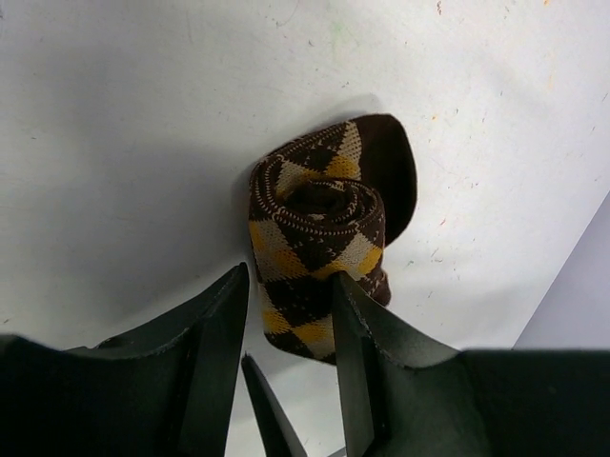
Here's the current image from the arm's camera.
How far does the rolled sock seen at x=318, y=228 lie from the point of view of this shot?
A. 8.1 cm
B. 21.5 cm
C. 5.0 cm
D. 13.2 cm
D
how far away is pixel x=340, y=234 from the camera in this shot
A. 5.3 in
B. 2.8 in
A
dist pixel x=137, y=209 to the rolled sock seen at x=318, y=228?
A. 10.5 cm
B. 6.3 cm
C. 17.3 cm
B
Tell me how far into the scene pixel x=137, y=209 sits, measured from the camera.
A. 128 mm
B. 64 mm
A
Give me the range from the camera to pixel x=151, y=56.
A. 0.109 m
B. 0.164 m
A
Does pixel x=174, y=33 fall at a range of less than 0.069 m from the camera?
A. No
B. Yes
A
